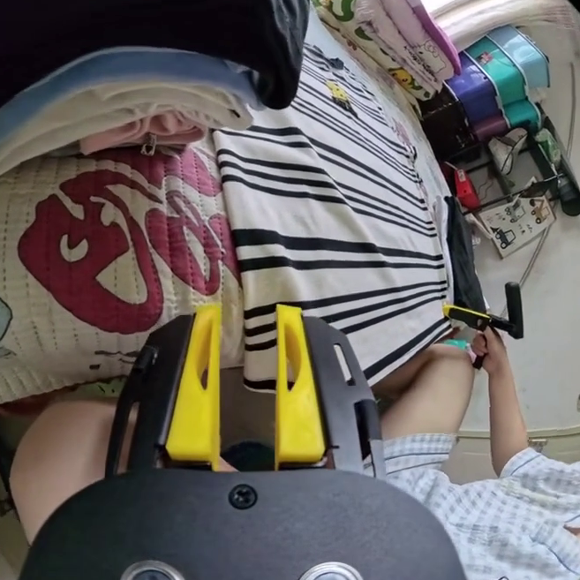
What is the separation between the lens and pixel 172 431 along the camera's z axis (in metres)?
0.059

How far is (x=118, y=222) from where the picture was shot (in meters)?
0.140

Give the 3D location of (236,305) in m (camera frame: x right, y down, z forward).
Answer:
(-0.045, 0.013, 0.205)

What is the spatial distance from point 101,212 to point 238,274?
4.66 inches

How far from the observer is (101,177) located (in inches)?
5.28

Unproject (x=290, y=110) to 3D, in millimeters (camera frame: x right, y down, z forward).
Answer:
(9, -253, 301)

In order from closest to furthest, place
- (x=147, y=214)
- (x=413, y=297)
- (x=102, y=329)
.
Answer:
(x=102, y=329)
(x=147, y=214)
(x=413, y=297)

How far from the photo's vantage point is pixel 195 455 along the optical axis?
55mm

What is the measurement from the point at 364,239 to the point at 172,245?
24.7cm

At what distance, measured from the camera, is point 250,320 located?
0.214m

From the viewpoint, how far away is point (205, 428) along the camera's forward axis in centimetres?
6.2

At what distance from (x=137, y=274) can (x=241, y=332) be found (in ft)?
0.341

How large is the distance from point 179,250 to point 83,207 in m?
0.078

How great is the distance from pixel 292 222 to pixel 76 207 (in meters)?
0.196

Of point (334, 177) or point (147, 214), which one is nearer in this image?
point (147, 214)

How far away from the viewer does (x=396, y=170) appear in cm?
54.1

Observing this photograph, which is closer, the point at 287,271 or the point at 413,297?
the point at 287,271

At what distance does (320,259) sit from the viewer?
0.267 m

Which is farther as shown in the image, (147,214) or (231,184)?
(231,184)

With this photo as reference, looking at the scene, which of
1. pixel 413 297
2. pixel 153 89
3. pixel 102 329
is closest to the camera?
pixel 153 89

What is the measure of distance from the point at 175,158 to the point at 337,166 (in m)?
0.239

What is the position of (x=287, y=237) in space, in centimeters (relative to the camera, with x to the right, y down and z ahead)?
(-0.2, -5.2, 24.3)

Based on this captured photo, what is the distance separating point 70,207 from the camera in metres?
0.114
